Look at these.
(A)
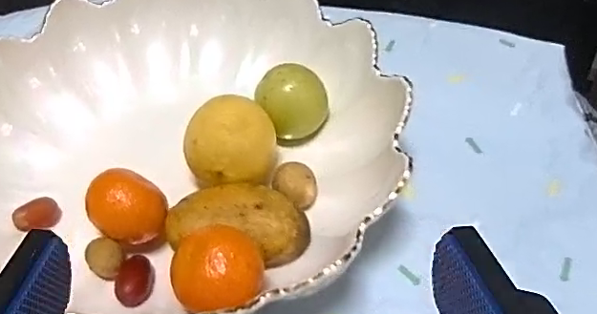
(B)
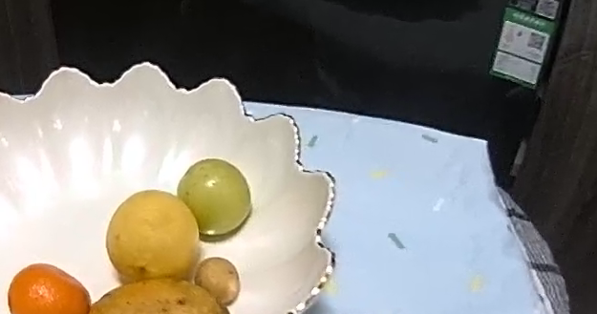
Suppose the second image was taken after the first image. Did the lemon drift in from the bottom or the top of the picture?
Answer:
the top
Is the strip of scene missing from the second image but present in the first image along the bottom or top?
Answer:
bottom
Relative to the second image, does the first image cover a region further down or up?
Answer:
down
